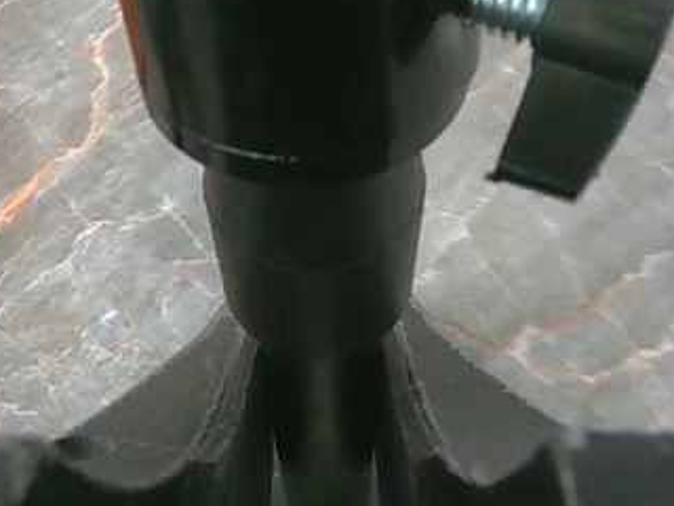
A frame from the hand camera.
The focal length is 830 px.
**For this image, determine the depth of the point at (41,294). [inches] No need to be exact.**
10 inches

**For this image, determine the depth of the point at (62,298). [inches] No need to be exact.**
10 inches

**For this image, determine the depth of the point at (24,254). [inches] No need to be exact.**
11 inches

**For this image, determine the depth of the point at (525,405). [inches] No need to be exact.**
4 inches

**For this image, determine the depth of the point at (458,367). [inches] No need to be exact.**
4 inches

**Measure the point at (525,405) to the point at (24,254), straight line. [inches] No need to be exact.**
9 inches

**Report the point-to-point distance between the point at (62,298) and the point at (561,173). [inches] No need to be exact.**
9 inches

